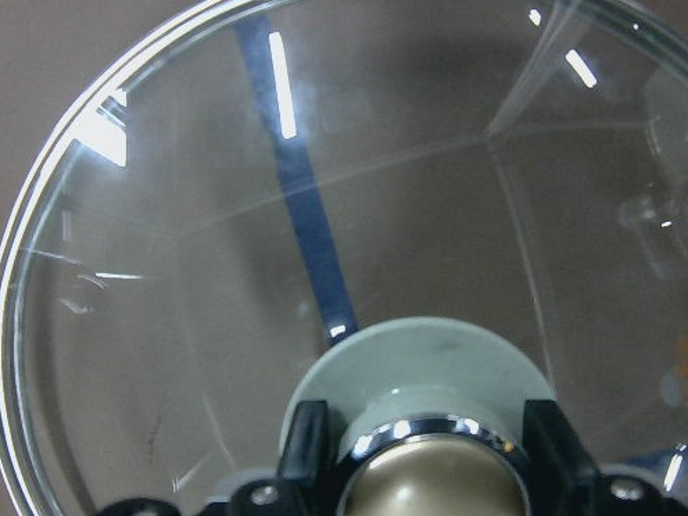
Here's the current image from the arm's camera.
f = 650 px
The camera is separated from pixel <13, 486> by 19.2 centimeters.
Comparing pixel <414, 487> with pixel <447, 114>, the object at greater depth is pixel <447, 114>.
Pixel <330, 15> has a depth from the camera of 18.0 centimeters.
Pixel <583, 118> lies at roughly 18.1 centimeters from the camera.
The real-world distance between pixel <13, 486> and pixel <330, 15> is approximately 16.2 centimeters.
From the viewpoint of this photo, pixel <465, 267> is 19.1 centimeters away.
